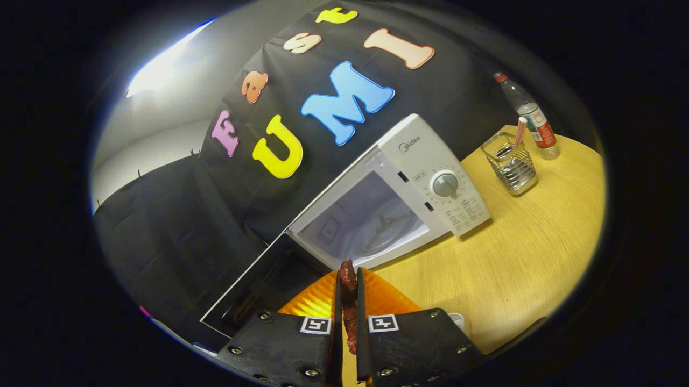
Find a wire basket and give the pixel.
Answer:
[511, 164]

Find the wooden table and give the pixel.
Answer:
(528, 258)

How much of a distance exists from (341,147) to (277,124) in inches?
14.78

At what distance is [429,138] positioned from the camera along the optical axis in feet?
0.626

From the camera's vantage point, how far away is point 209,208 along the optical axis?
901 millimetres

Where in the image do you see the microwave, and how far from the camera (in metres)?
[398, 188], 0.265 metres

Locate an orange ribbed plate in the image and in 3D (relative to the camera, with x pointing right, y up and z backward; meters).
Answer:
[317, 301], at (-0.019, -0.069, -0.089)

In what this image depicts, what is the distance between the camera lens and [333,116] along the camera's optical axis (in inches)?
25.51

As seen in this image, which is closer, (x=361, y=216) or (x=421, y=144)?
(x=421, y=144)

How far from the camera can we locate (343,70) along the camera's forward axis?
21.06 inches

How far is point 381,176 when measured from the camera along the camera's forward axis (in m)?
0.263

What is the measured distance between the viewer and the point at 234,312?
16.8 cm

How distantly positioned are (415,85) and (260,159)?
0.859 metres

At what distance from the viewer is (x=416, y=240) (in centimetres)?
34.0

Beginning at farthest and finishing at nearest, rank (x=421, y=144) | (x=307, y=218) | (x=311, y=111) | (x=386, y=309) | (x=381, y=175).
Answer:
1. (x=311, y=111)
2. (x=307, y=218)
3. (x=381, y=175)
4. (x=421, y=144)
5. (x=386, y=309)

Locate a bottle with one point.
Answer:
[530, 115]

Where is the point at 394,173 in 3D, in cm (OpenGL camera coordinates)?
(6.7, 4.5, -25.1)

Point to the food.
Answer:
[349, 279]

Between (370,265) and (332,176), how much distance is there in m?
0.491

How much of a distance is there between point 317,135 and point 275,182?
37.6cm

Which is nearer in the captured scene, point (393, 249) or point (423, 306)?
point (423, 306)

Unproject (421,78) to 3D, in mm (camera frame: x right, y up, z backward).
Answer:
(259, 505, -443)

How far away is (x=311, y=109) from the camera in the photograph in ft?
2.172
